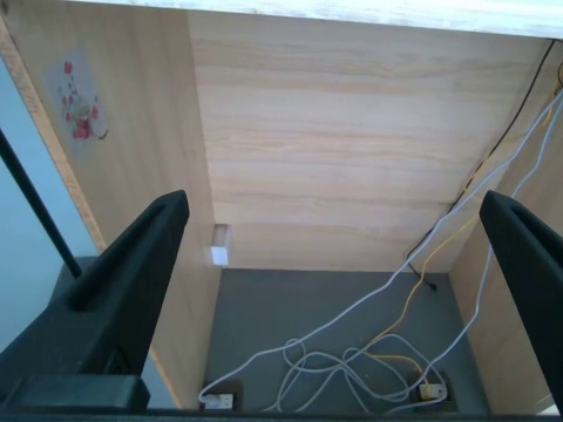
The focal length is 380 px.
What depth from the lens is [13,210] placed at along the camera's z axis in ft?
4.402

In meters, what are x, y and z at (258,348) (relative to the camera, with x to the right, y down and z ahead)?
(-0.062, 0.366, 1.028)

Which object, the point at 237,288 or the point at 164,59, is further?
the point at 237,288

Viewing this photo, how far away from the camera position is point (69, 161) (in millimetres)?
338

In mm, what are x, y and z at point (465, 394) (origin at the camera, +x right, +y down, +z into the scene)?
(472, 476, 979)

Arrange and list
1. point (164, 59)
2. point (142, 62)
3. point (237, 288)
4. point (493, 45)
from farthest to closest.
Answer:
point (237, 288), point (493, 45), point (164, 59), point (142, 62)

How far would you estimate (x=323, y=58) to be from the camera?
0.742 meters

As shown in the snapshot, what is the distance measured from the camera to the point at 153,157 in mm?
544

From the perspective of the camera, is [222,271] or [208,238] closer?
[208,238]

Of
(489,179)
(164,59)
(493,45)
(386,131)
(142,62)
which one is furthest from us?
(489,179)

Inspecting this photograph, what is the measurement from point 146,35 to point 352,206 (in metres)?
0.647

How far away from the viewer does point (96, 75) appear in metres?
0.382

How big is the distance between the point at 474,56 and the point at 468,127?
158 millimetres

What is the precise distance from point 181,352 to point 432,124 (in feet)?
2.244

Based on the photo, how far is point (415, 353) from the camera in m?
1.035

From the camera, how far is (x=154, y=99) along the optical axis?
541mm

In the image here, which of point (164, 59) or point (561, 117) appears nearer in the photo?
point (164, 59)

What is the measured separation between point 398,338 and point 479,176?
48.0 centimetres

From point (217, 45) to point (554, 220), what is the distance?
2.425 feet

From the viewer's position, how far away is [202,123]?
0.837 meters

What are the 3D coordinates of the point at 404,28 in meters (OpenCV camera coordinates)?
(0.219, -0.327, 0.711)

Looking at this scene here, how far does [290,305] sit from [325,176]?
39.7 cm

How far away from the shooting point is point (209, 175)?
935mm
